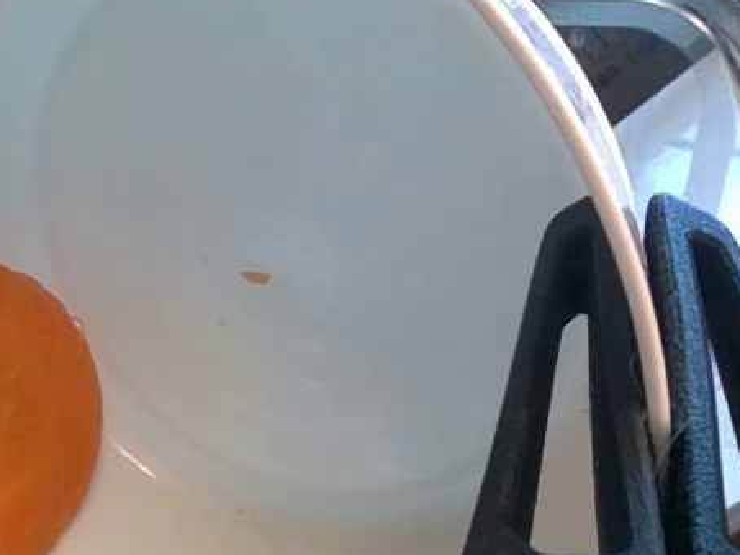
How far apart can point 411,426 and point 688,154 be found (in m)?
0.603

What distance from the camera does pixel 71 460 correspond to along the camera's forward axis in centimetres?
17.5

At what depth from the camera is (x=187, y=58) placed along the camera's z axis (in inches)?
6.13

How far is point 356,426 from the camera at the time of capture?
17.9 centimetres

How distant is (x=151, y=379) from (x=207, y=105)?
0.049 m

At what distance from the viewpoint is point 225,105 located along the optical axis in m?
0.159

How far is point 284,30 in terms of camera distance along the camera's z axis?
0.148 metres

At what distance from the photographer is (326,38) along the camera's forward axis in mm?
146

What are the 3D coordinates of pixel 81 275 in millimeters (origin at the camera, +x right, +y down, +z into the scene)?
(-44, 0, 175)

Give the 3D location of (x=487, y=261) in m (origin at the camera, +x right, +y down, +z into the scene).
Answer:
(0.017, -0.002, 0.153)

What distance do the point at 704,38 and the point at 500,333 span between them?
0.720 metres

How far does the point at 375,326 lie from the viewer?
170 millimetres

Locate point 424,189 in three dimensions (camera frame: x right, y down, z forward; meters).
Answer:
(0.008, -0.013, 0.153)

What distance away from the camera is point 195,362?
18.2cm

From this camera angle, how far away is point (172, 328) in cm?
18.0

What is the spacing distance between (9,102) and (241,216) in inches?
1.41

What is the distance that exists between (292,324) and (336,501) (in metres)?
0.032
